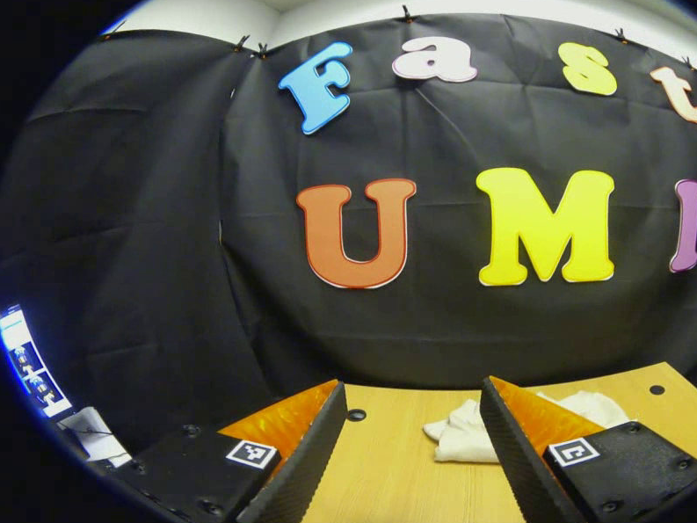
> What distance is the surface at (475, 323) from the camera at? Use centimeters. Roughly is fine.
67
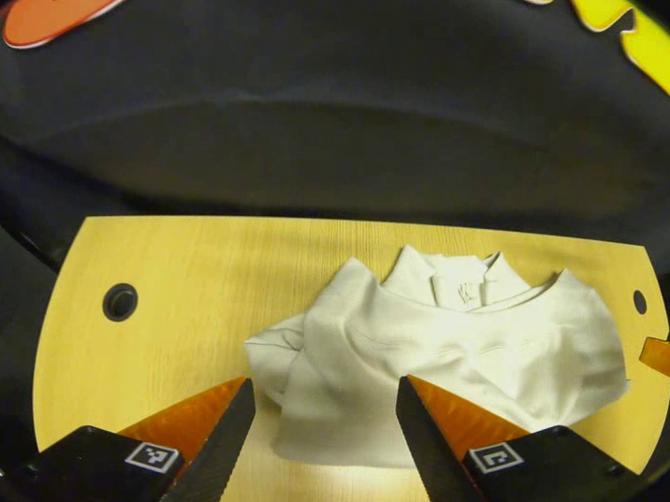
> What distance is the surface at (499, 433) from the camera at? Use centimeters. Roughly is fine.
8
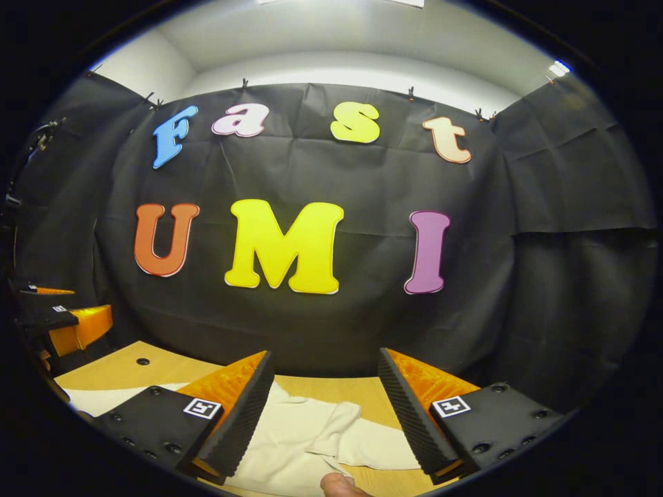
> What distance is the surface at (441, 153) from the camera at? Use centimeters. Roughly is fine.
78
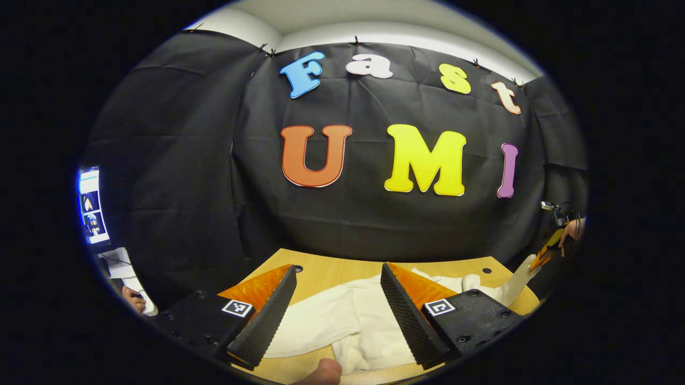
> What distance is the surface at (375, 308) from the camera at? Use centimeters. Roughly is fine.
36
